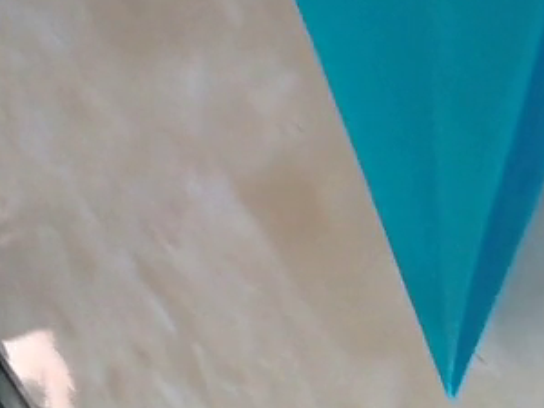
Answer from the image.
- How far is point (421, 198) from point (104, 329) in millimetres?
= 147
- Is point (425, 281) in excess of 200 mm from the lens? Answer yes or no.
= No
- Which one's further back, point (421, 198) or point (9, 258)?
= point (9, 258)
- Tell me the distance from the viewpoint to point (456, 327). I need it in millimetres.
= 118
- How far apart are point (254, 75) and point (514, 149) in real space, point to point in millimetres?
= 60
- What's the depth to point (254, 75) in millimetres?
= 147
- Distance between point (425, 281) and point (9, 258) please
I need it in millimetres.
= 225
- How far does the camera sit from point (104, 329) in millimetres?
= 234
